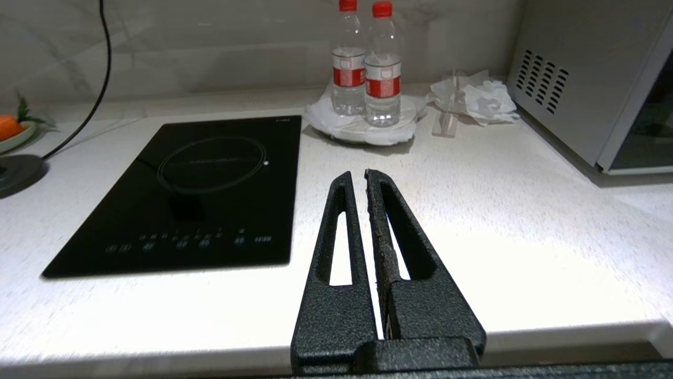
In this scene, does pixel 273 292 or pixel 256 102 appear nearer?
pixel 273 292

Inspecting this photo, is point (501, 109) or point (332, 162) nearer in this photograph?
point (332, 162)

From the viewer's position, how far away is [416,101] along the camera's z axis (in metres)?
0.765

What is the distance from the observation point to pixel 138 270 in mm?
423

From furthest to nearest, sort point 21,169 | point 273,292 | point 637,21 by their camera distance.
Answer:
point 21,169, point 637,21, point 273,292

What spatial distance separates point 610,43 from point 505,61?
0.311 meters

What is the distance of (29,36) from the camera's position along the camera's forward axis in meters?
0.707

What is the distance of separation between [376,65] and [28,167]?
658mm

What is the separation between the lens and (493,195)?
51.9cm

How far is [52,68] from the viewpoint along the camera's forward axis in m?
0.748

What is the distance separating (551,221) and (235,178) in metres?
0.484

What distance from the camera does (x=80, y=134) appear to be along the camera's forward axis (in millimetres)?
749

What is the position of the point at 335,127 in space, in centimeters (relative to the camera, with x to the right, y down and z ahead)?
(-0.5, -12.3, 64.7)

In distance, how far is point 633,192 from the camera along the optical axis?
50.9 centimetres

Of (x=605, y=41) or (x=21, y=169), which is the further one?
(x=21, y=169)

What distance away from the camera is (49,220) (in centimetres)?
52.0

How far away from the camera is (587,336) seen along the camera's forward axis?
1.166 feet

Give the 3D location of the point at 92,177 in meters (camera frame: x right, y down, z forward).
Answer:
(-0.442, -0.026, 0.607)

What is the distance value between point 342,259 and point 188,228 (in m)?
0.231

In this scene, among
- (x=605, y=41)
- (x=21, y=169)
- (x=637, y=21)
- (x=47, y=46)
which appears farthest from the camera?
(x=47, y=46)

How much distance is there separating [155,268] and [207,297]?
8.7 centimetres

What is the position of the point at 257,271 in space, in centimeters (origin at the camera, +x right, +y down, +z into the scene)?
(-9.9, 9.8, 41.8)

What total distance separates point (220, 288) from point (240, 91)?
534mm
